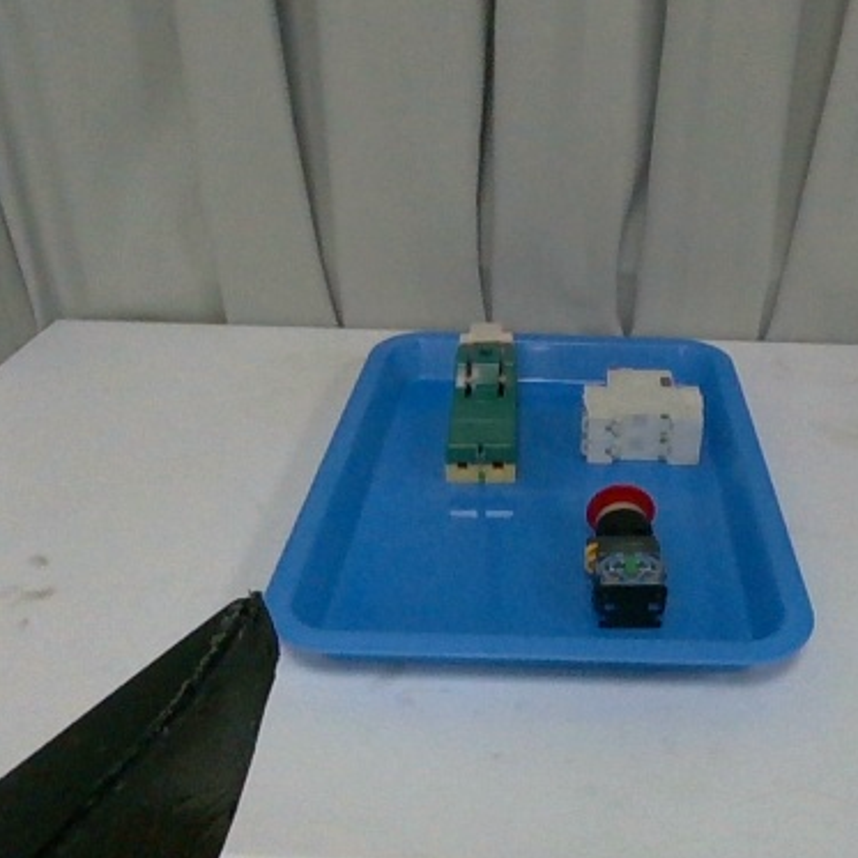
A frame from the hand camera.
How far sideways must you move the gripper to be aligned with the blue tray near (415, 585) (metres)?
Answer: That's 0.080 m to the left.
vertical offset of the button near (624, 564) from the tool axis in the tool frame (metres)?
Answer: It's 0.226 m down in the gripper's frame.
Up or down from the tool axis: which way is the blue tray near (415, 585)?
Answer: It's down.
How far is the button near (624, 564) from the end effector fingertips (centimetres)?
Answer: Around 36.4 cm to the button near (624, 564).
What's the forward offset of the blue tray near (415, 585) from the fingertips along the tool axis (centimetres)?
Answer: Approximately 30.4 cm.
